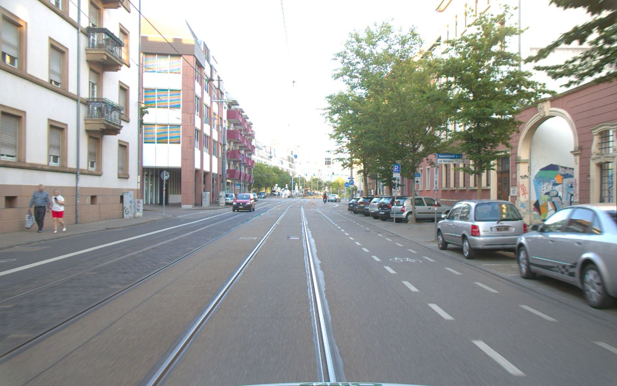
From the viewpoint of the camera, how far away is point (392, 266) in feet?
37.6

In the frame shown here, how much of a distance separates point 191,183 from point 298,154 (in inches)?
585

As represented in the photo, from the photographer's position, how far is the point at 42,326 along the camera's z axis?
605 cm

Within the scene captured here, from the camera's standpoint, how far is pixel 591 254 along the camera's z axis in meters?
7.58

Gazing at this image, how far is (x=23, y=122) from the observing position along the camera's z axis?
1935 cm

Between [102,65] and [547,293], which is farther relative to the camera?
[102,65]

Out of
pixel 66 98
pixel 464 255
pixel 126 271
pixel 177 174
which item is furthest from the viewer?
pixel 177 174

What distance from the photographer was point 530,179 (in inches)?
1012

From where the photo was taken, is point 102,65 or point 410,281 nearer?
point 410,281

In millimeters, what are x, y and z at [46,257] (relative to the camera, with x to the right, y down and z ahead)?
(-6562, 1574, 12738)

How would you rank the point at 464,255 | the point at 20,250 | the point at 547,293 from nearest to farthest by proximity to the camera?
the point at 547,293 → the point at 464,255 → the point at 20,250

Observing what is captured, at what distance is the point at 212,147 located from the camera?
63.4 meters

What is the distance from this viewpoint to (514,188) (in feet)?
86.7

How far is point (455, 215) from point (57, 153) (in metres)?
17.1

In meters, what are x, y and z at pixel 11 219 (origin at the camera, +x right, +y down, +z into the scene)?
(-10.78, 1.02, 18.52)

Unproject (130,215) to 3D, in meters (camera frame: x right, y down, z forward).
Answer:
(-10.72, 1.40, 30.36)

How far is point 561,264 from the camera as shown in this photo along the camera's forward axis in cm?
837

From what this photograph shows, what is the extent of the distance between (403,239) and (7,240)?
13.2 meters

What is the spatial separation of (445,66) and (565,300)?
1031cm

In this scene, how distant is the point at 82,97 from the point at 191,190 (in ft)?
91.1

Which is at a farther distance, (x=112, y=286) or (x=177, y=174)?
(x=177, y=174)

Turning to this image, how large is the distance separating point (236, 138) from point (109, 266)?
66280 mm

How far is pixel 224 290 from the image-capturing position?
8134 mm
